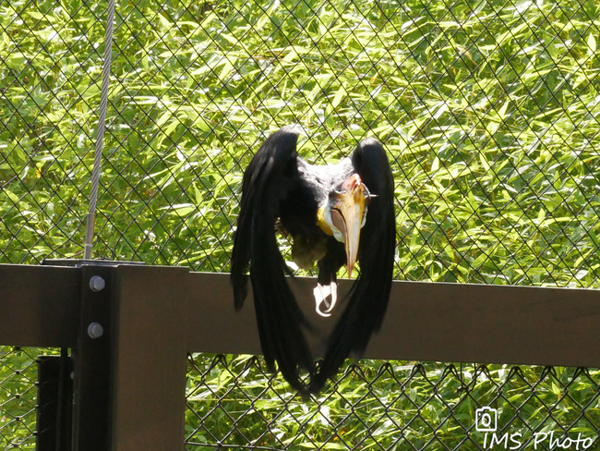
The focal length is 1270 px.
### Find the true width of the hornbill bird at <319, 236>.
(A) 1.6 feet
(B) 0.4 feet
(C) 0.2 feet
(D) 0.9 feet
D

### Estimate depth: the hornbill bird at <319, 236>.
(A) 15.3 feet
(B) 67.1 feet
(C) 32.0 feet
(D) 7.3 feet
D

